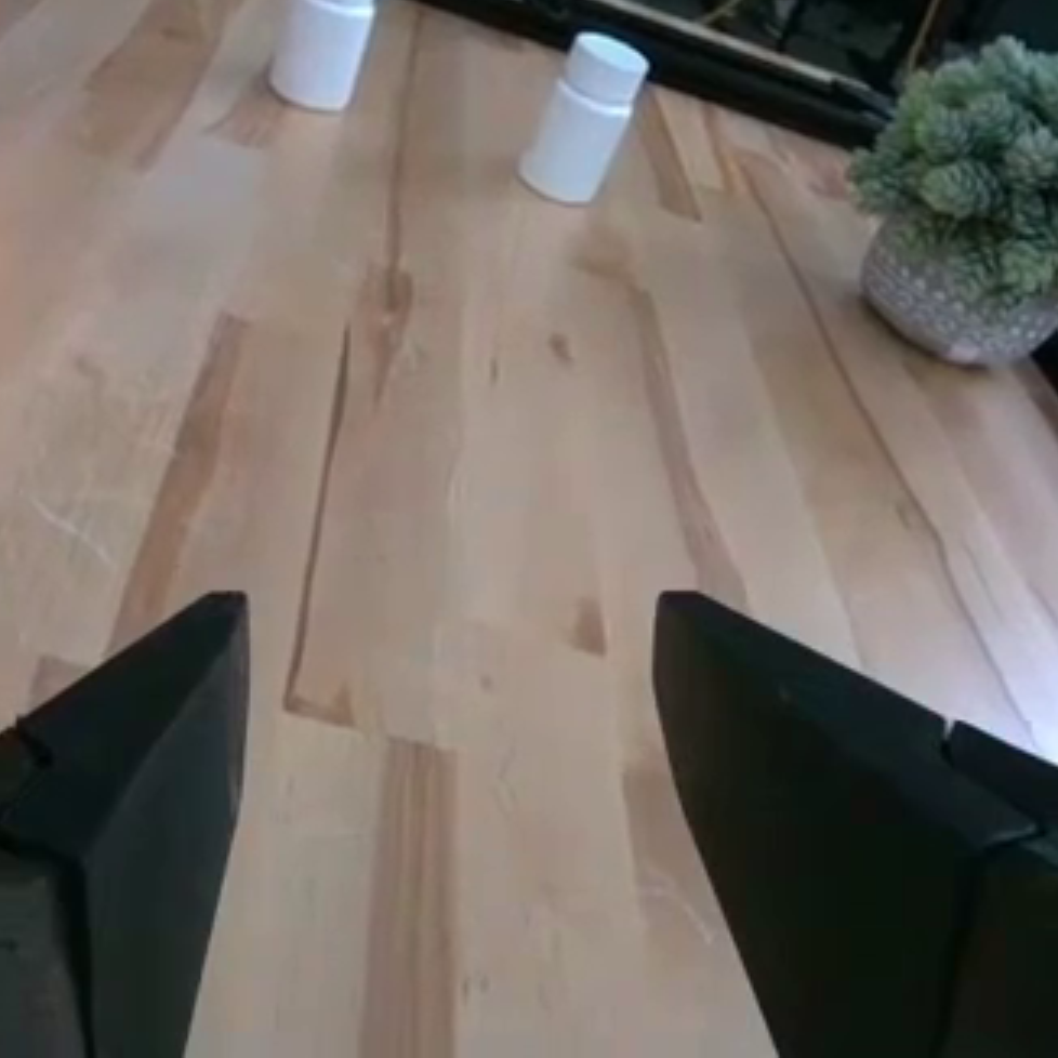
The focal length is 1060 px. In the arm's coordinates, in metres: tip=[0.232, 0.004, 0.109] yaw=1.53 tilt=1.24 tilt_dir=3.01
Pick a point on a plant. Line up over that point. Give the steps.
Plant: at (1033, 189)
Going straight down, the gripper lands: below the picture
Gap right in the picture: about 0.287 m
Gap up in the picture: about 0.344 m
Picture right, in the arm's axes = (cos(yaw), sin(yaw)) = (cos(1.53), sin(1.53)) = (0.041, 0.999)
Picture up, in the arm's axes = (-sin(yaw), cos(yaw)) = (-0.999, 0.041)
Move = gap right * picture right + gap up * picture up = 0.287 * (0.041, 0.999) + 0.344 * (-0.999, 0.041) = (-0.332, 0.301) m
New position = tip + move = (0.232, 0.004) + (-0.332, 0.301) = (-0.100, 0.305) m
Length of the move = sqrt((-0.332)^2 + 0.301^2) = 0.448 m
Lined up to begin with (within 0.02 m)? 0.448 >= 0.02, so no
